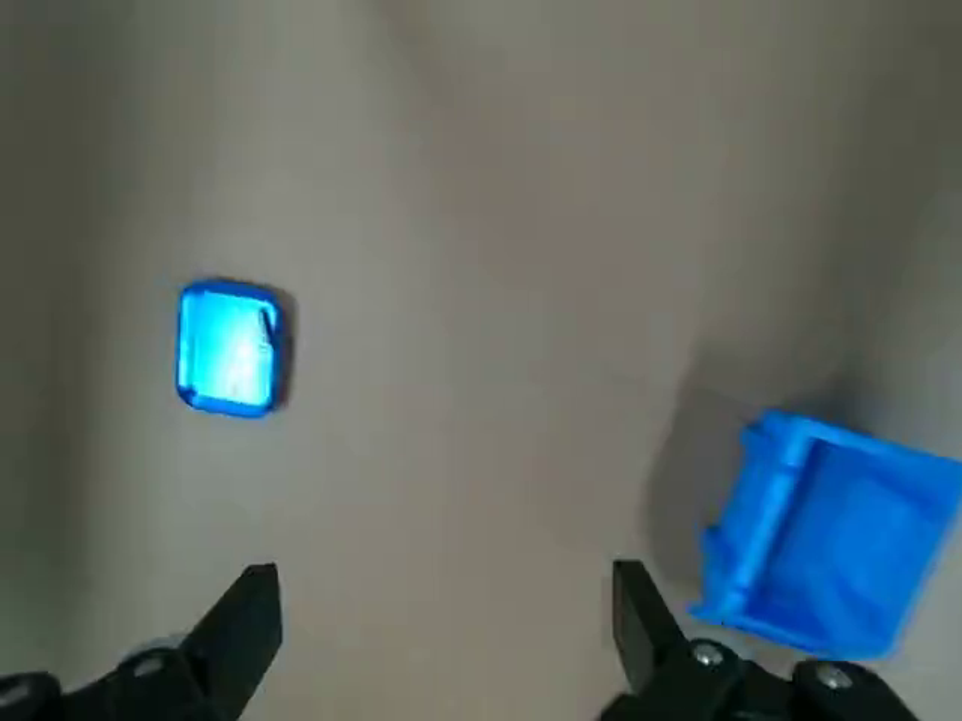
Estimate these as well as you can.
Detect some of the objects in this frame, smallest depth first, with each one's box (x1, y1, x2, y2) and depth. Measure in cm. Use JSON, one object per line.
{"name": "blue plastic bin", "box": [693, 412, 962, 659], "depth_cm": 44.6}
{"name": "shiny blue block", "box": [176, 281, 284, 418], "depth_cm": 47.9}

